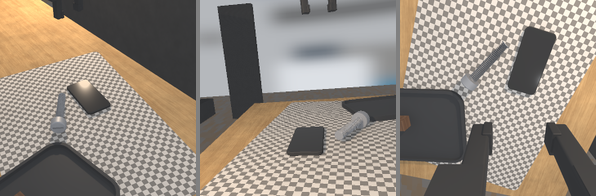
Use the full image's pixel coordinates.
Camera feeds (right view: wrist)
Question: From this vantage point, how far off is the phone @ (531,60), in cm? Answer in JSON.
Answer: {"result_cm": 34.8}

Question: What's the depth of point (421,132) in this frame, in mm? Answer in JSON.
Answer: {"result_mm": 430}

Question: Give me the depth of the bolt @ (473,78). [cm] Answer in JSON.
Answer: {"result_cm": 35.0}

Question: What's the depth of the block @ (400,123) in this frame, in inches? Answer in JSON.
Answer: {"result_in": 15.3}

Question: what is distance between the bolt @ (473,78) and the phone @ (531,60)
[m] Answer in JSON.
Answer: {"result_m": 0.134}

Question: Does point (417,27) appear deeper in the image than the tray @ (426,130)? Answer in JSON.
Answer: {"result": false}

